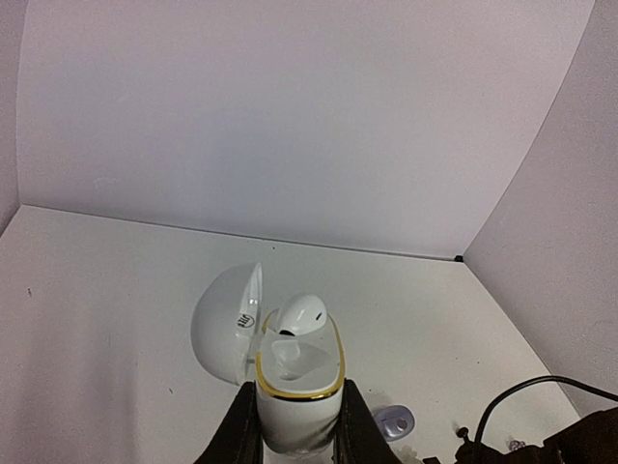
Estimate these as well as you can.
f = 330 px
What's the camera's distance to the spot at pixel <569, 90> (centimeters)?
62.8 cm from the camera.

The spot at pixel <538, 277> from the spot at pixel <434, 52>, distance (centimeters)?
That's roughly 62.9 cm.

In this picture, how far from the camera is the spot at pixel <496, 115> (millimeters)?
That's 654 mm.

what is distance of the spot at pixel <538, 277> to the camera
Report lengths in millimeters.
Approximately 708 mm.

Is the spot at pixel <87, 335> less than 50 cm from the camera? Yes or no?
Yes

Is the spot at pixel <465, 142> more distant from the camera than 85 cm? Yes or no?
No

